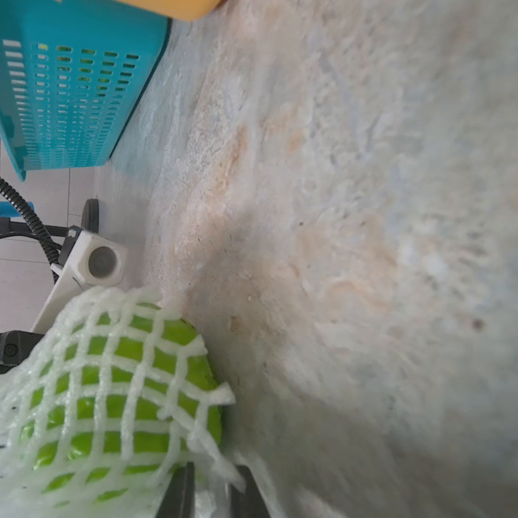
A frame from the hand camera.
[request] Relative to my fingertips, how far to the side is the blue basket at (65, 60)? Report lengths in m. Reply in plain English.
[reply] That's 0.091 meters left.
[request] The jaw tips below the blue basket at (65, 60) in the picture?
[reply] Yes.
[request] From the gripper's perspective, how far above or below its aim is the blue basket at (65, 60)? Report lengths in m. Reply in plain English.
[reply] Go 0.118 meters up.
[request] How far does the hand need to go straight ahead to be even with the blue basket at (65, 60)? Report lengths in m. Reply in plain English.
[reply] Something like 0.174 meters.
